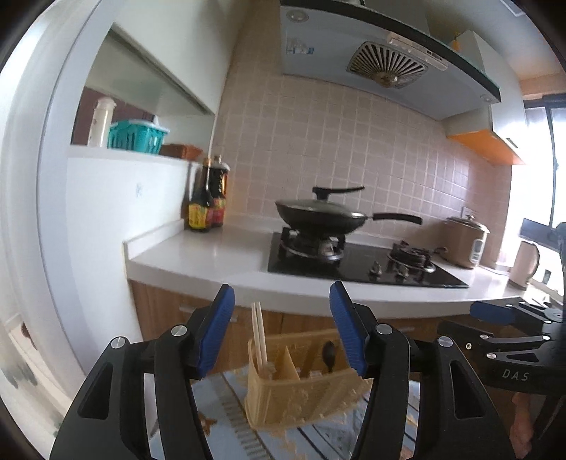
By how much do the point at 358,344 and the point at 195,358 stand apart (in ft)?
0.206

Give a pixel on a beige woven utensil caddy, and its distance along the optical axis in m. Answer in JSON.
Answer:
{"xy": [304, 393], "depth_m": 0.199}

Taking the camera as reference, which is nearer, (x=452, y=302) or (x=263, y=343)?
(x=263, y=343)

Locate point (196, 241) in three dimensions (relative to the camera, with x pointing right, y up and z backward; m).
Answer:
(-0.276, -0.022, -0.658)

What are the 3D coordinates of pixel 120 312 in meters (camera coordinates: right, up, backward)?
(-0.402, -0.192, -0.400)

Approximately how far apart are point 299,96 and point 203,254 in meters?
0.821

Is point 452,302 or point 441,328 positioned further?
point 452,302

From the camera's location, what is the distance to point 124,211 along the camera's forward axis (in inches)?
16.03

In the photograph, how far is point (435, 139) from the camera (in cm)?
90.9

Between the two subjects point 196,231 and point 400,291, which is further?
point 196,231

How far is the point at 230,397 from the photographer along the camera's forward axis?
0.268m

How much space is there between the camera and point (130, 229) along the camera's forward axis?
442mm

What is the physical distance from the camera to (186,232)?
0.719m

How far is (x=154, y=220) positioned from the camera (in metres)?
0.553

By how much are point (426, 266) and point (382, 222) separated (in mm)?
374

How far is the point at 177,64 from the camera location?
0.426 m

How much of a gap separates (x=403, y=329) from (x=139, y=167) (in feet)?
2.648

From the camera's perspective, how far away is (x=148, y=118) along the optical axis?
2.643 feet
